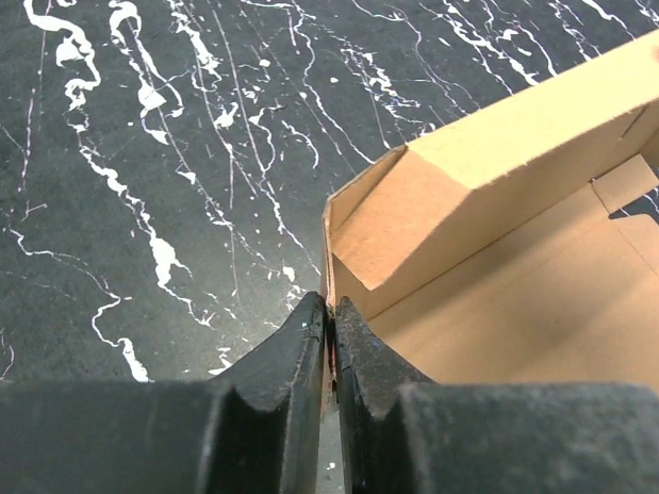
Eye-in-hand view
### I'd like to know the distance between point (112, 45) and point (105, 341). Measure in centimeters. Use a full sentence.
Point (112, 45) and point (105, 341) sit about 19.5cm from each other.

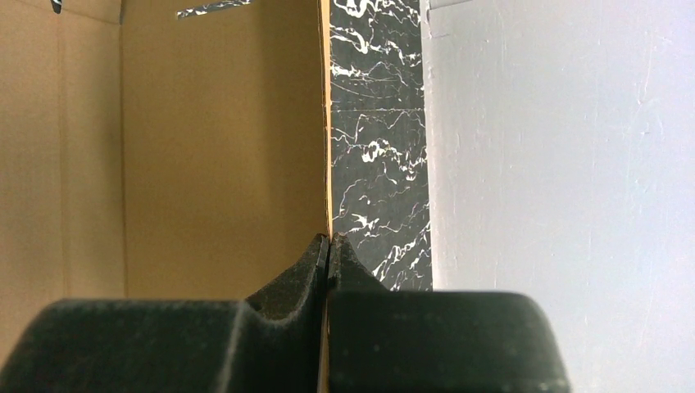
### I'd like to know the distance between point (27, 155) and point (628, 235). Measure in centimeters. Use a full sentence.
Point (27, 155) and point (628, 235) sit about 63.6cm from each other.

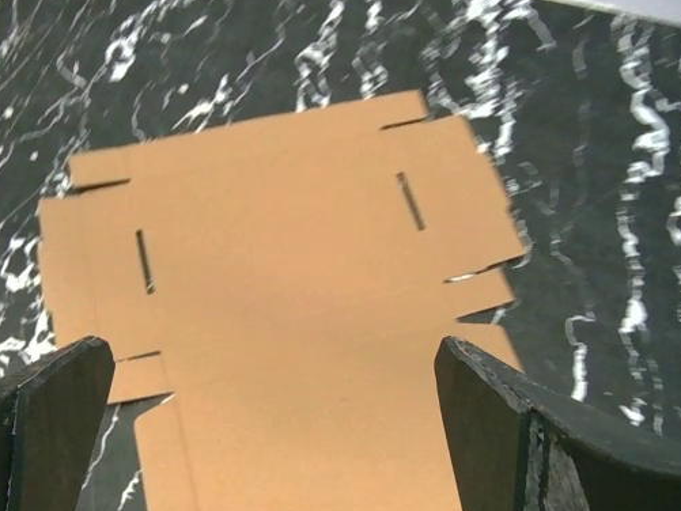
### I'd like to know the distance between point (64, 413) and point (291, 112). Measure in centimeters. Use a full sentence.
Point (64, 413) and point (291, 112) sit about 38.4cm from each other.

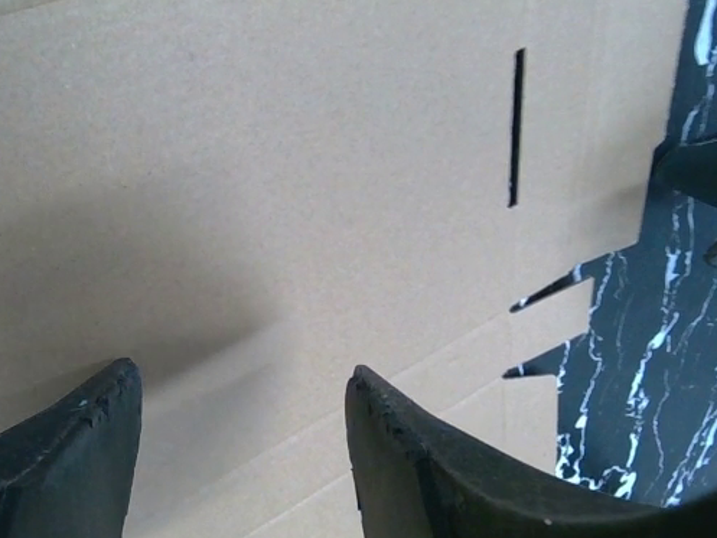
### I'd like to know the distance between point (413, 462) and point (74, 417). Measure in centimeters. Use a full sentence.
Point (413, 462) and point (74, 417) sit about 5.5cm from each other.

